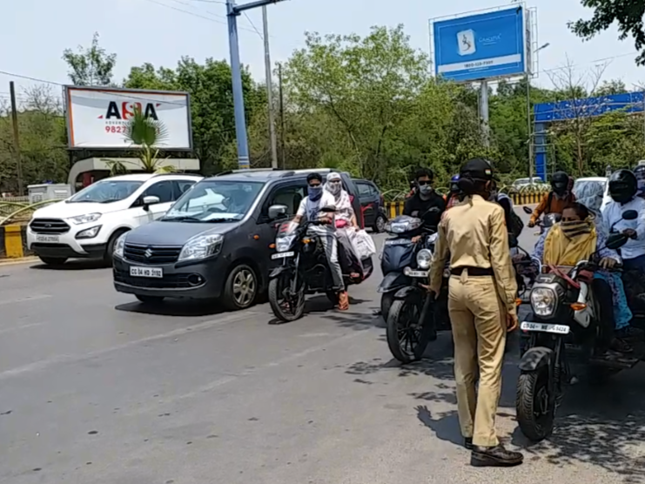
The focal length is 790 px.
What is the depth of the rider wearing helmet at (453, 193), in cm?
769.5
